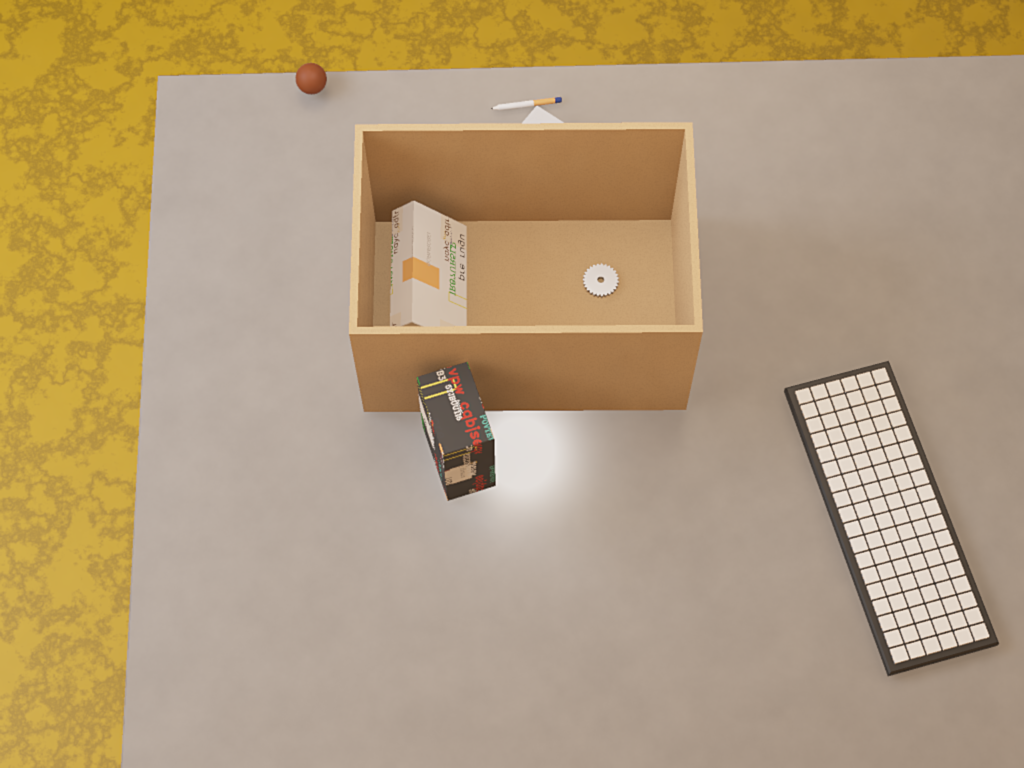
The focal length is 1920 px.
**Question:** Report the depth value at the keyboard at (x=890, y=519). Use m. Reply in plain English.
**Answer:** The camera is separated from the keyboard at (x=890, y=519) by 2.19 metres.

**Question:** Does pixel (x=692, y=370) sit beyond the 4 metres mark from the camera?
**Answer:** No.

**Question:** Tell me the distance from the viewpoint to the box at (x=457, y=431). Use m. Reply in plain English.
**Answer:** The box at (x=457, y=431) lies at roughly 2.09 metres from the camera.

